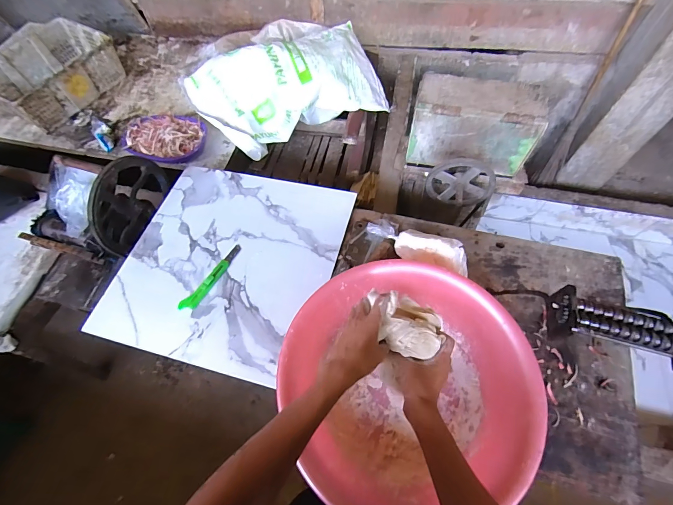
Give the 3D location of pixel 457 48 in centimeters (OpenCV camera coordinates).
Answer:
(56.9, -96.1, 159.6)

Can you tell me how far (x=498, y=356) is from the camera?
0.591 metres

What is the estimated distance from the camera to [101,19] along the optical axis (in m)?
1.761

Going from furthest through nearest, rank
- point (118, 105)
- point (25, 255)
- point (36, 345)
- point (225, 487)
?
point (118, 105), point (36, 345), point (25, 255), point (225, 487)

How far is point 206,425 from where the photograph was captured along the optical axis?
144.0cm

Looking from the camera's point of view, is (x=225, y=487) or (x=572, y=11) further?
(x=572, y=11)

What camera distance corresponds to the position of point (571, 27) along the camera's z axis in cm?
146.6

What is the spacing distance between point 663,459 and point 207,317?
5.028 feet

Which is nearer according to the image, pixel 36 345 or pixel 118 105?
pixel 36 345

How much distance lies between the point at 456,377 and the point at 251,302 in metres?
0.446

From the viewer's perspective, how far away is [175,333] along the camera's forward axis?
702 mm

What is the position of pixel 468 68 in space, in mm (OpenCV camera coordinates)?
(615, -852, 1572)

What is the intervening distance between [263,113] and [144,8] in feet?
3.276

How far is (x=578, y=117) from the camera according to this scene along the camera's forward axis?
1.655 m

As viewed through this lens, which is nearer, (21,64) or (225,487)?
(225,487)

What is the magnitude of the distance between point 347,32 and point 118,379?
1.783 meters

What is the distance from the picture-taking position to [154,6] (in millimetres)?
1624

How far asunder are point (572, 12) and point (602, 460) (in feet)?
5.539

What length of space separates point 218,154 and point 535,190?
58.29 inches

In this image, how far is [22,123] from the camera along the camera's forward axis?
4.772 ft

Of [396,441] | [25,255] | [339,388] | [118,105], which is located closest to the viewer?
[339,388]

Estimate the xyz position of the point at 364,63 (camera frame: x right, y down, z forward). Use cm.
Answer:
(10.8, -73.2, 131.2)

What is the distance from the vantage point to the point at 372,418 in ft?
1.996
